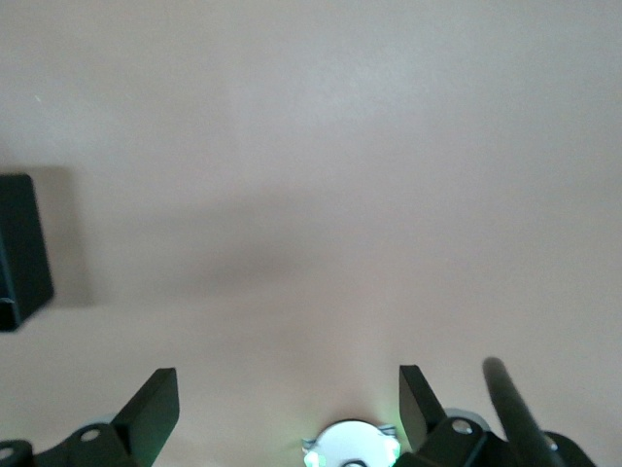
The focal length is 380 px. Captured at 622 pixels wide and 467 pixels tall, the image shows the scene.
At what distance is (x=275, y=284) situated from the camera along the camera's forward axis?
2.195 feet

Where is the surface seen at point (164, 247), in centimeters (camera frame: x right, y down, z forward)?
(-25.6, 2.2, 64.6)

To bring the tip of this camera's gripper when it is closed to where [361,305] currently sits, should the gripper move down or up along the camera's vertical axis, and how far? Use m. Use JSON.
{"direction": "down", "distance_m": 0.069}

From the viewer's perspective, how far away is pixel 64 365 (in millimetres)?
698

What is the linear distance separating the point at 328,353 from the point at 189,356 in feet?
0.856

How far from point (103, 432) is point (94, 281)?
64.2 cm

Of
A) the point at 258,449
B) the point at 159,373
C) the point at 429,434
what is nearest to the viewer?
the point at 429,434

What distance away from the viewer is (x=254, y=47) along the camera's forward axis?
0.568 metres

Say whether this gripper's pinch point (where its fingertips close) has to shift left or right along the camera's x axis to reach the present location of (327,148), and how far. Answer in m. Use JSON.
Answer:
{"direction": "right", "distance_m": 0.033}

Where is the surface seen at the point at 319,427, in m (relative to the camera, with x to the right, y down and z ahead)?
(0.012, 0.387, 0.753)

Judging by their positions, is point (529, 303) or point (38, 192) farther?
point (529, 303)

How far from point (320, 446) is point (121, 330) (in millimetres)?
438

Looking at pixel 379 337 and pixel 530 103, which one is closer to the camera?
pixel 530 103

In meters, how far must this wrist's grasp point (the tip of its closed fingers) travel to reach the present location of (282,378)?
0.599

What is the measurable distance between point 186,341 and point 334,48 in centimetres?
56.6

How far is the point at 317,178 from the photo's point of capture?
62.3cm

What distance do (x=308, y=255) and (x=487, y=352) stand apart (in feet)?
1.305

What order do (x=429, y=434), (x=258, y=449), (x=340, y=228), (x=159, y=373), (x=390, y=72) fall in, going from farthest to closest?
(x=258, y=449) → (x=340, y=228) → (x=390, y=72) → (x=159, y=373) → (x=429, y=434)

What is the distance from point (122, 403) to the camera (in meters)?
0.723

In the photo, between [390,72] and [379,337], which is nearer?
[390,72]

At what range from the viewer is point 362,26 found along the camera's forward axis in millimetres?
566

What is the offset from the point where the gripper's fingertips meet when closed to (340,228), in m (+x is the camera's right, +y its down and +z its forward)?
(0.057, -0.072, 0.482)

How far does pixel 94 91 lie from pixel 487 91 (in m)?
0.617

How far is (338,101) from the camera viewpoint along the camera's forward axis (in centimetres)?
59.3

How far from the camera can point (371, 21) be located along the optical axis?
22.21 inches

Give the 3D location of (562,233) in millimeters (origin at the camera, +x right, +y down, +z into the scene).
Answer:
(442, -2, 662)

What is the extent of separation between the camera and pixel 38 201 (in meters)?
0.614
